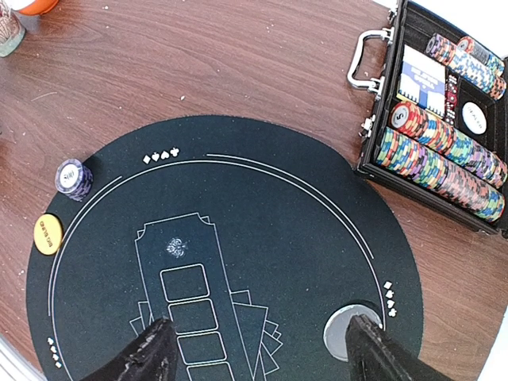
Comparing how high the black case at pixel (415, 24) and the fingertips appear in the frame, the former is higher.
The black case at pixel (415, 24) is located 43 centimeters from the end effector's fingertips.
